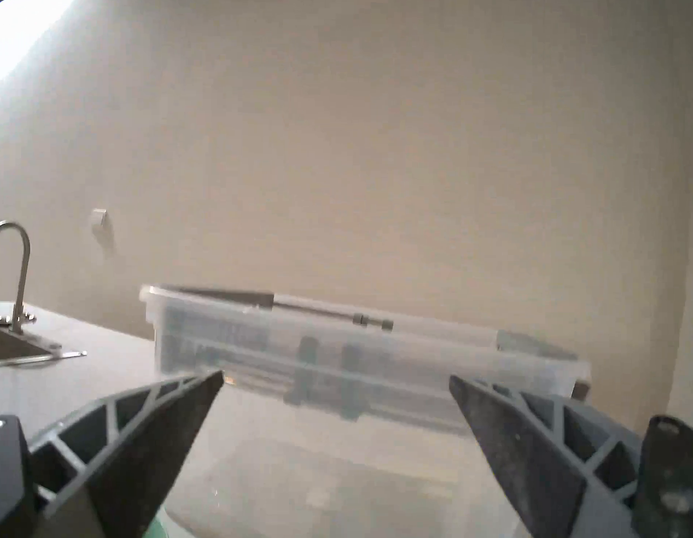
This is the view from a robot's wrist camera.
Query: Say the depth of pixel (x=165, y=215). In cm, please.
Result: about 136.1 centimetres
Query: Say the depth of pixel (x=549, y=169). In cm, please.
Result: about 110.4 centimetres
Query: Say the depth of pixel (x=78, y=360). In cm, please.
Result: about 72.8 centimetres
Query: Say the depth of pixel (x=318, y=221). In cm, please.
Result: about 123.8 centimetres
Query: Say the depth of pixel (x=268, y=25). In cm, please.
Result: about 133.2 centimetres
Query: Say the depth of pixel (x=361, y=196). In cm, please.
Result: about 121.5 centimetres
